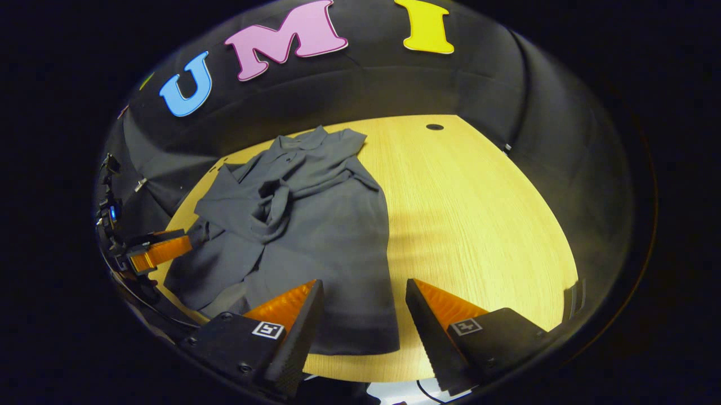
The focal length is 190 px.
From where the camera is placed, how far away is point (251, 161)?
0.538m

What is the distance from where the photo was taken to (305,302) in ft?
0.329

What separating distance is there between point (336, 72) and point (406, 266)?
616mm

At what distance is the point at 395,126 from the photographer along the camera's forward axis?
1.780 feet

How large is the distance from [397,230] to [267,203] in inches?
9.93

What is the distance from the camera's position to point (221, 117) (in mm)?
470

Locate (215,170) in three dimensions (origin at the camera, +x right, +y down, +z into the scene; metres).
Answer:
(-0.658, -0.187, 0.606)

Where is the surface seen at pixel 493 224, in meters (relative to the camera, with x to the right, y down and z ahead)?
(0.216, 0.033, 0.238)

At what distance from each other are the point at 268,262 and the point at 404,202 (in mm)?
254

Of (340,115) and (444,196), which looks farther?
(340,115)

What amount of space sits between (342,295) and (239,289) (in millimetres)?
172

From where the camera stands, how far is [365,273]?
0.730 feet

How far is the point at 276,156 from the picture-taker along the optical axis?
0.527m

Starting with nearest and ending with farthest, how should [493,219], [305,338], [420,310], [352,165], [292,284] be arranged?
[305,338], [420,310], [292,284], [493,219], [352,165]

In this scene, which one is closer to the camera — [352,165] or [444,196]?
[444,196]

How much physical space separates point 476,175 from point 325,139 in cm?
44.4

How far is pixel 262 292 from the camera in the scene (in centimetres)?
21.0

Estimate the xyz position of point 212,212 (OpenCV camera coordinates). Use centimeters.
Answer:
(-37.2, 1.6, 33.9)

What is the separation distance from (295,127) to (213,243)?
0.561 m

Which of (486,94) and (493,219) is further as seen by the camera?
(486,94)

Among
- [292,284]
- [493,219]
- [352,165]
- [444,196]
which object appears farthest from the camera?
[352,165]

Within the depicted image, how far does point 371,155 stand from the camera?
1.417ft

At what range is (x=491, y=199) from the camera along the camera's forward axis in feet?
0.897
